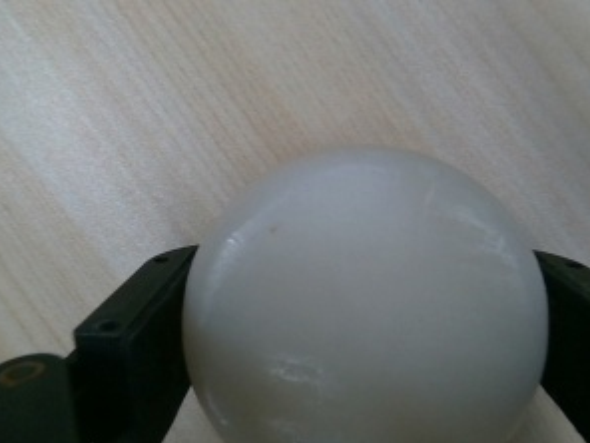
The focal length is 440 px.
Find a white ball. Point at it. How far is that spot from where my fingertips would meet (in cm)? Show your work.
Where the fingertips would meet: at (350, 264), depth ≈ 11.2 cm
White ball: at (365, 318), depth ≈ 7.1 cm
Forward = object depth - fingertip depth = 7.1 - 11.2 = -4.1 cm
Right of the fingertips ≈ -0.1 cm
Down from the fingertips ≈ 0.6 cm
Straight-line distance = √(forward² + right² + down²) = √((-4.1)² + (-0.1)² + 0.6²) = 4.1 cm
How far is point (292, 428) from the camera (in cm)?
7.4
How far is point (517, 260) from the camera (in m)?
0.07
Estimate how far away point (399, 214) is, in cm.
7.1
